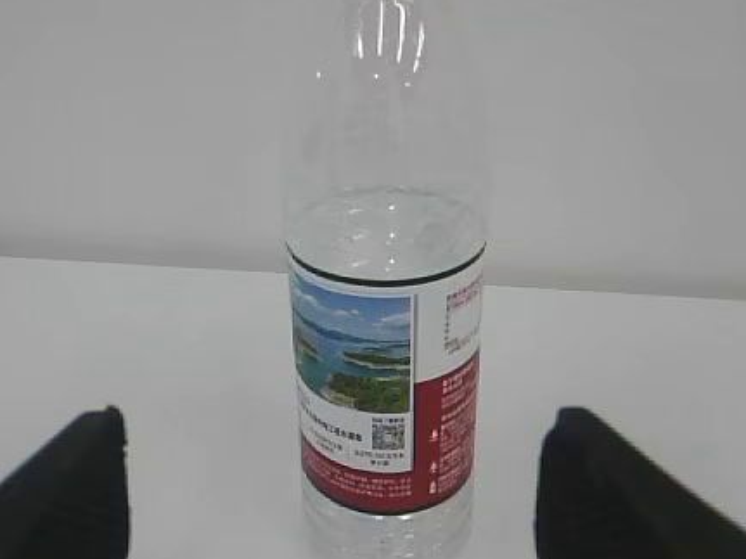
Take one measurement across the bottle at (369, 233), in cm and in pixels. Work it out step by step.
Physical size: about 6.0 cm
Edges: (284, 233), (485, 233)
Apparent size = 485 - 284 = 201 px
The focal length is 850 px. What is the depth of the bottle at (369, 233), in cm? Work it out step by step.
Depth = focal length * physical size / apparent size = 850 * 6.0 / 201 = 25.4 cm
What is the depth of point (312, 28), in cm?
44.1
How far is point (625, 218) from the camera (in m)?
0.47
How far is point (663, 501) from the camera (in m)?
0.09
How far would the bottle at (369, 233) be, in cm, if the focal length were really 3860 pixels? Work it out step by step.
Depth = focal length * physical size / apparent size = 3860 * 6.0 / 201 = 115.2 cm
